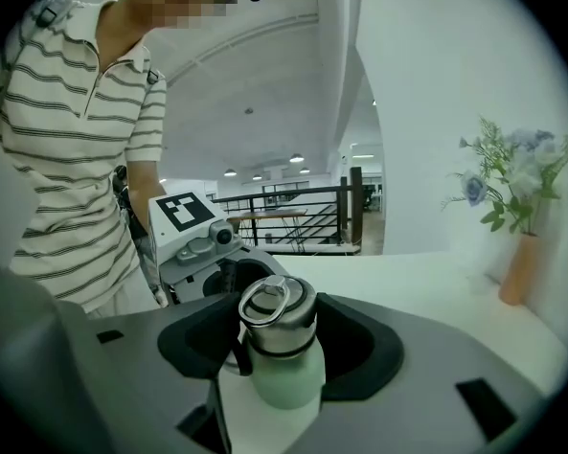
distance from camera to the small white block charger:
small white block charger not found
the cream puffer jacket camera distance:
cream puffer jacket not visible
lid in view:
yes
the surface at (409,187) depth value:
54.2 centimeters
